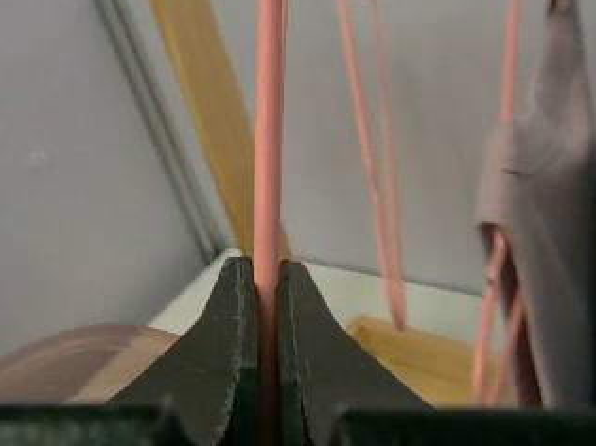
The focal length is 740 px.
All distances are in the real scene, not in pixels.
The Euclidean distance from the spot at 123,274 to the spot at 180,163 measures 7.1 inches.
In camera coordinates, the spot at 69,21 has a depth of 36.1 inches.
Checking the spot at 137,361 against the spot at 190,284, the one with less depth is the spot at 137,361.
